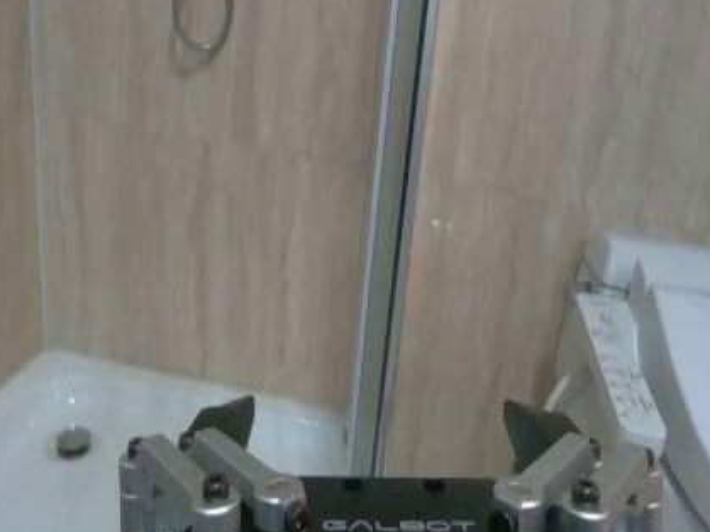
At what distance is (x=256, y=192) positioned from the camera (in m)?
1.26

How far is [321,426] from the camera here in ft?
4.41

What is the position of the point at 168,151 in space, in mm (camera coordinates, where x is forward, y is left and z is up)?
(1256, 425, 197)

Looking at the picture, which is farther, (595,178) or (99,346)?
(99,346)

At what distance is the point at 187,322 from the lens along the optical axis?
1352 millimetres

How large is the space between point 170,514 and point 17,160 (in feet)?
4.26

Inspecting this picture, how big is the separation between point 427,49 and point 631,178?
64.1cm

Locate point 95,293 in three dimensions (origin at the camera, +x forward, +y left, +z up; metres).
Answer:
(1.353, 0.633, -0.050)

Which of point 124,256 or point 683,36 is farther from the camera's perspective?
point 124,256

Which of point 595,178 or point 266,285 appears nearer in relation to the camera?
point 595,178

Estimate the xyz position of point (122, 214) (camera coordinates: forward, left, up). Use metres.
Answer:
(1.300, 0.546, 0.093)

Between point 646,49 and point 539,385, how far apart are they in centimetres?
59.7

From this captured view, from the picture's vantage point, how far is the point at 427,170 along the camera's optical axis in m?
1.20

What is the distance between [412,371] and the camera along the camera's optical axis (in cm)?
133.4

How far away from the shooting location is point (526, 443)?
0.19 meters

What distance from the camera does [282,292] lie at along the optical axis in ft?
4.31

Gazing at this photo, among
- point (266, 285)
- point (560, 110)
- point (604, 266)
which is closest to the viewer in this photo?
point (604, 266)

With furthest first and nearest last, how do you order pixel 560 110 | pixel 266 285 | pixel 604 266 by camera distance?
pixel 266 285 > pixel 560 110 > pixel 604 266

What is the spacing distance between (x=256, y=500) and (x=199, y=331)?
1261 millimetres

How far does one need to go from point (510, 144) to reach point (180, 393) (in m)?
0.90

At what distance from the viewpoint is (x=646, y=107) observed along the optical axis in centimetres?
115.3

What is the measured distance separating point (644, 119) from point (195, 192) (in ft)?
3.25

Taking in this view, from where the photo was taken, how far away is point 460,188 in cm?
122.3
